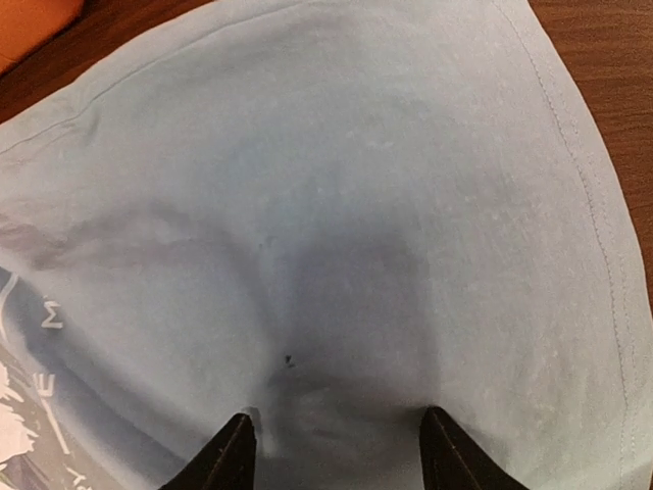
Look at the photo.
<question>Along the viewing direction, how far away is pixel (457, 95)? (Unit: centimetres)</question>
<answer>Roughly 10.7 cm.</answer>
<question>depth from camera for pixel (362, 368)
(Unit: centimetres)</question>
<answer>Roughly 9.9 cm.</answer>
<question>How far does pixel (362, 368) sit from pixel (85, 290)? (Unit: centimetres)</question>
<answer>Roughly 10.7 cm.</answer>
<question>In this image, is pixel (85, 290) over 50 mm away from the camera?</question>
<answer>Yes.</answer>
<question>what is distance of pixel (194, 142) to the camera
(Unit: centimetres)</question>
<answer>Roughly 11.1 cm.</answer>
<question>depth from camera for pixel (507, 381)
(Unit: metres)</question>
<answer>Roughly 0.094 m.</answer>
